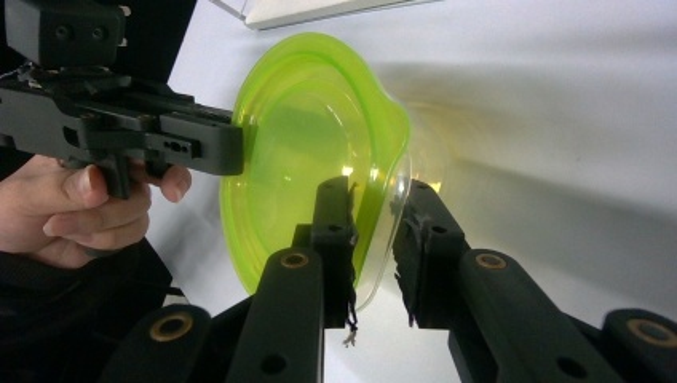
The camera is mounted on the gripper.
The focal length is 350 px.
Okay, how far behind pixel (535, 276) does pixel (500, 53) sit?
Answer: Approximately 1.1 inches.
Depth order question: does pixel (229, 260) come after pixel (35, 138) going away from the camera?
Answer: Yes.
From the camera, how far is pixel (604, 63)?
Answer: Approximately 4.8 inches.
